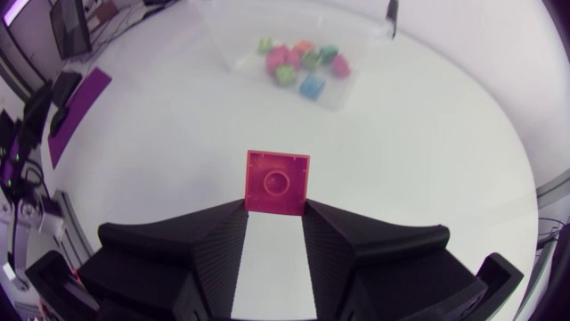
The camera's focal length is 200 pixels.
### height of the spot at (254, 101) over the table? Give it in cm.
Approximately 0.0 centimetres

